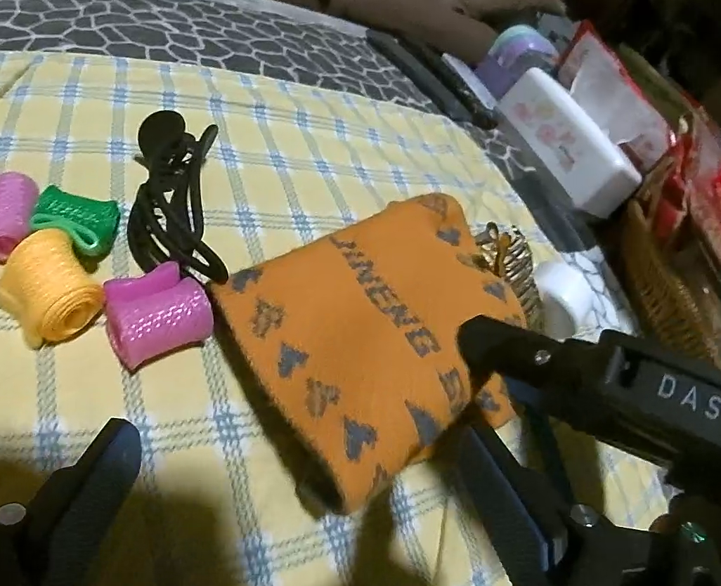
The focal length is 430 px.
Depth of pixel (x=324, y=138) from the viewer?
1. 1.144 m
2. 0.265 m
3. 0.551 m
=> 2.
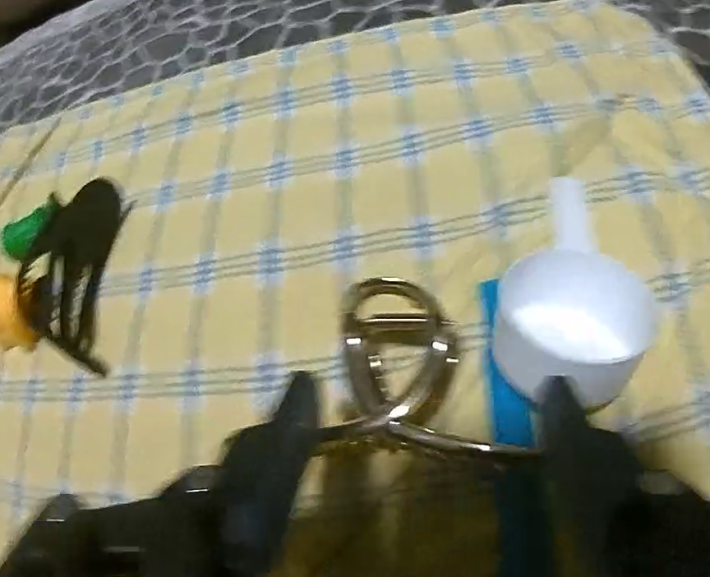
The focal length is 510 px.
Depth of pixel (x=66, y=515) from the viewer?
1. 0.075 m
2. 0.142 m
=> 1.
